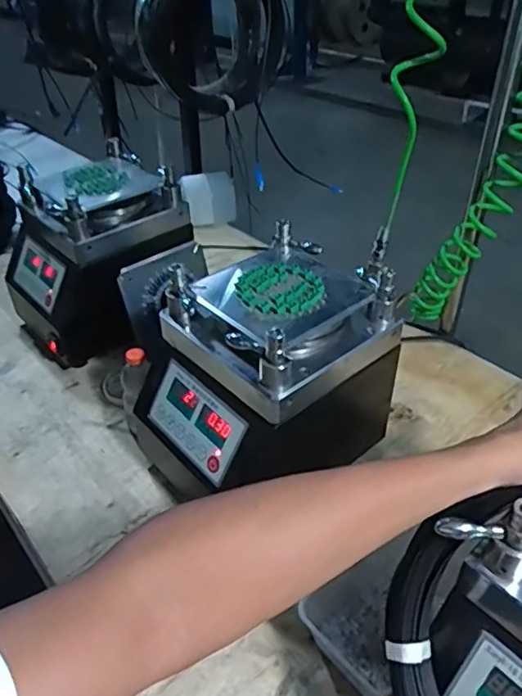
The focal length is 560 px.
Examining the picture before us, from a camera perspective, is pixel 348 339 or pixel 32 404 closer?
pixel 348 339

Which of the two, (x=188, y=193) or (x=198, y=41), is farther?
(x=188, y=193)

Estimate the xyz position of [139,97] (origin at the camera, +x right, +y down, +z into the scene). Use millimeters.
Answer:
(-338, -698, 1550)

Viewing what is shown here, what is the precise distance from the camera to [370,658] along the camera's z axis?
57.9 centimetres

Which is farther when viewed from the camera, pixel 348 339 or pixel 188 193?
pixel 188 193

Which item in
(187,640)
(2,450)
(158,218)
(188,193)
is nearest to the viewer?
(187,640)

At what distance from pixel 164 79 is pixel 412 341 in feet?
2.781

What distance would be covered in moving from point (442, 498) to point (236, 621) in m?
0.154

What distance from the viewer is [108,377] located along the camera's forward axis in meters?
0.960

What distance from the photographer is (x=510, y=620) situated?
48.4 centimetres

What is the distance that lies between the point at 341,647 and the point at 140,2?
1276 mm

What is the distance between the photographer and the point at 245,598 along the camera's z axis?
0.979 ft

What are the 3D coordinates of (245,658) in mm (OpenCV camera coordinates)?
(-16, 332, 596)

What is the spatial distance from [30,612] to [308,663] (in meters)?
0.423

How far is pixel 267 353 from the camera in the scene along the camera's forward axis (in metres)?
0.565

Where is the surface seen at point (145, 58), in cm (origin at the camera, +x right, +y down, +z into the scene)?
(-26.4, -65.9, 127.0)

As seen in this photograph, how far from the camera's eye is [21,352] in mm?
1029

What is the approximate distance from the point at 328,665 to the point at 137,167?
853mm

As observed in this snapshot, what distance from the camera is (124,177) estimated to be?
3.196ft

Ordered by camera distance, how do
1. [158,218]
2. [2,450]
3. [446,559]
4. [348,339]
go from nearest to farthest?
[446,559], [348,339], [2,450], [158,218]

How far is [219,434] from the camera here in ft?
2.108

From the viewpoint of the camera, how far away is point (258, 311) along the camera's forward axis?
2.059 ft

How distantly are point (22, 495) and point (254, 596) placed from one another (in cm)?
57.8
